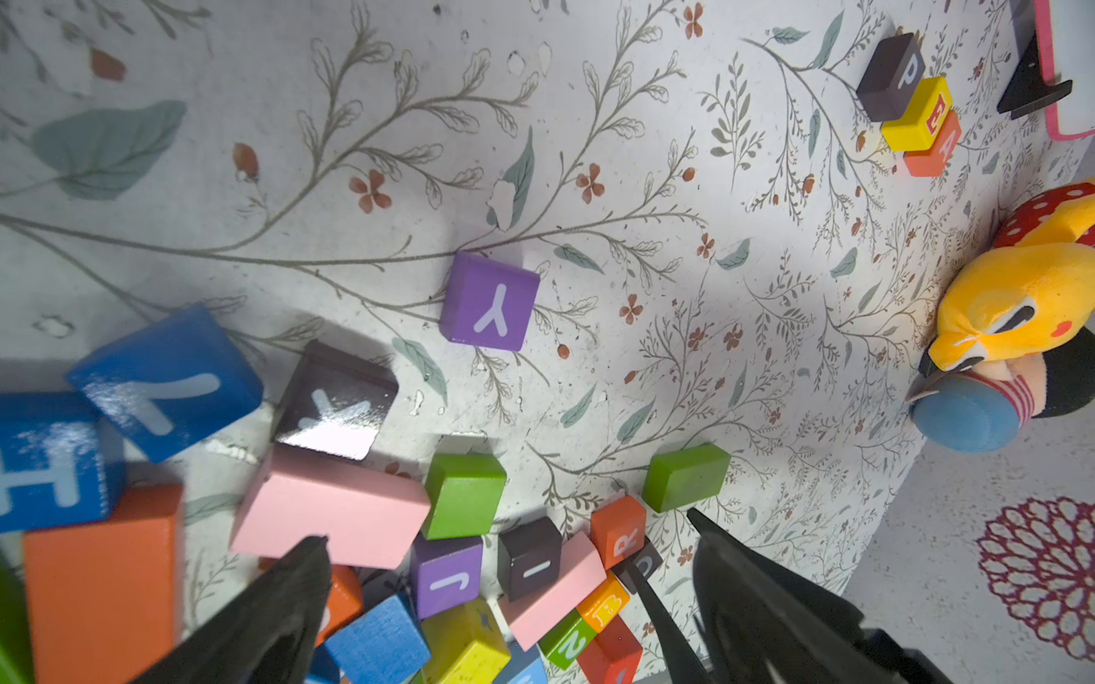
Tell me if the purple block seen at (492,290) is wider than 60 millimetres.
nope
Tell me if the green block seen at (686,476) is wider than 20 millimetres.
yep
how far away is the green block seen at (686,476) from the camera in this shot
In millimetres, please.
Close to 232 millimetres.
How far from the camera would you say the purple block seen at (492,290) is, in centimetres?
Approximately 13.5 centimetres.
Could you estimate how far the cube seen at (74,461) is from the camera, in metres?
Looks like 0.096 metres.
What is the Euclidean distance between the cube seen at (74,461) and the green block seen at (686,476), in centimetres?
That's roughly 25.7 centimetres.
